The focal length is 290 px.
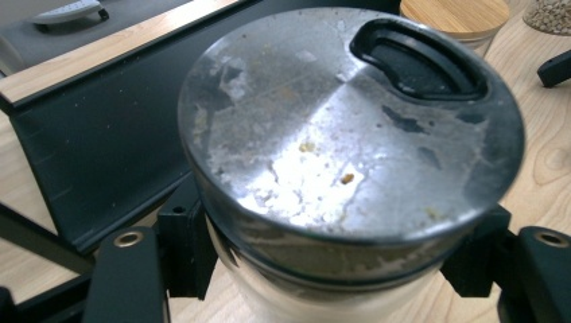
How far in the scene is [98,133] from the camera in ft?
0.858

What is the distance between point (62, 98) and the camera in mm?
293

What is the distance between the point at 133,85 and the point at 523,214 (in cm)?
36.4

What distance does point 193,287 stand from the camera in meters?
0.075

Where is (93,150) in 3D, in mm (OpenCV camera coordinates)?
(-165, -10, 250)

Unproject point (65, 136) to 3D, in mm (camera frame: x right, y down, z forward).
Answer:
(-198, -23, 261)

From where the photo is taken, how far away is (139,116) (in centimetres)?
27.4

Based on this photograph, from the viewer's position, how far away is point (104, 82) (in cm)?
30.6

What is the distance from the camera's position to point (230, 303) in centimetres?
17.3

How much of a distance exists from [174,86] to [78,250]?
17.3 cm

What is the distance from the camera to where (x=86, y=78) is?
12.01 inches

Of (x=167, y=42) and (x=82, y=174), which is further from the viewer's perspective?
(x=167, y=42)

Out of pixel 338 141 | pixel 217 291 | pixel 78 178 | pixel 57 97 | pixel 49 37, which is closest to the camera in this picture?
pixel 338 141

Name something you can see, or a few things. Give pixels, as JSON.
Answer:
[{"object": "shaker jar", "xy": [350, 135]}]

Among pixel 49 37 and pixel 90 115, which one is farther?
pixel 49 37

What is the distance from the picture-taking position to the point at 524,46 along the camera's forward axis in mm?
345

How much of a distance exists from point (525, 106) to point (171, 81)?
355 mm

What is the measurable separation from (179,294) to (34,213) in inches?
8.67
